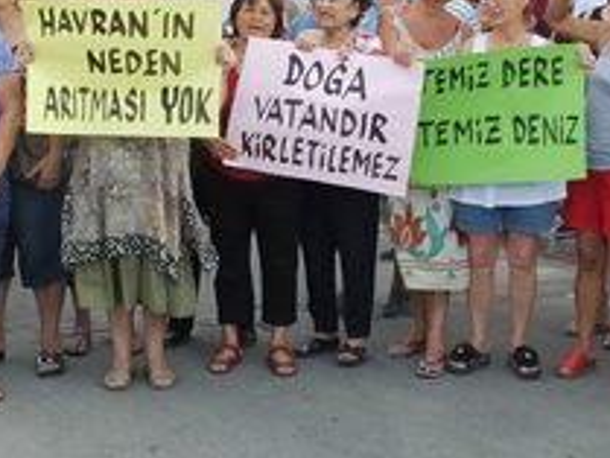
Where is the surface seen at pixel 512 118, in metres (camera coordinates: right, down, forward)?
(0.90, -0.49, 6.14)

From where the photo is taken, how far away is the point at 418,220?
6.37m

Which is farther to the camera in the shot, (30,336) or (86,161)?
(30,336)

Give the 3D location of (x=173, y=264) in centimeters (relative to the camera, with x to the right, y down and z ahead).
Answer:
(-57, 15, 601)

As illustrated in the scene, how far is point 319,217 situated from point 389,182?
48 centimetres

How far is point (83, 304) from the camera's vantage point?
611cm

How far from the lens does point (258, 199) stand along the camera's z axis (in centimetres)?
645

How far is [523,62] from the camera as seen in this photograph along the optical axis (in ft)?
20.1

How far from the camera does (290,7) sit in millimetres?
8818

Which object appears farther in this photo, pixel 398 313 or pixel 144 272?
pixel 398 313

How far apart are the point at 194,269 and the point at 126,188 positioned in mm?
559

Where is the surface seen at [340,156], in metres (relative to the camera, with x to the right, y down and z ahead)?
(0.15, -0.32, 6.18)

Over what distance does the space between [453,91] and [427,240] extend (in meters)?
0.68

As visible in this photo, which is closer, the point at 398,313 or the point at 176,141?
the point at 176,141

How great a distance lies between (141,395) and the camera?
6.04m

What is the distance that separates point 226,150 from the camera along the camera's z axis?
20.4 ft

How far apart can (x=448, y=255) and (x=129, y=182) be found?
1.47m

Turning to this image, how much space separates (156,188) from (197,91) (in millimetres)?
459

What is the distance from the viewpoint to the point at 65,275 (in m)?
6.41

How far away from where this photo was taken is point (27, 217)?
6318 millimetres

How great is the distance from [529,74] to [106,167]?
1.88 meters
